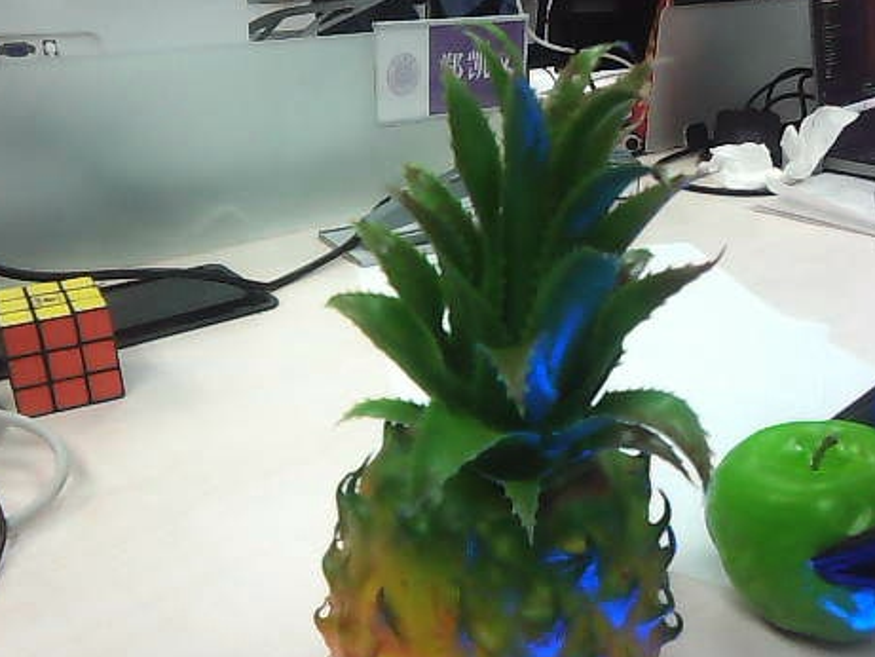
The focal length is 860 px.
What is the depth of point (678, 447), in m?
0.192
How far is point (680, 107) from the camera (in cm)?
103.6
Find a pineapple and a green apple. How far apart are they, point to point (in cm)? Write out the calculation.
Pineapple: pixel (500, 608), depth ≈ 20.3 cm
Green apple: pixel (800, 487), depth ≈ 30.4 cm
Offset in the image plane ≈ 11.5 cm
Depth offset = 30.4 - 20.3 = 10.1 cm
Straight-line distance = √(offset in the image plane² + depth offset²) = √(11.5² + 10.1²) = 15.3 cm
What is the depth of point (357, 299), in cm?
21.9
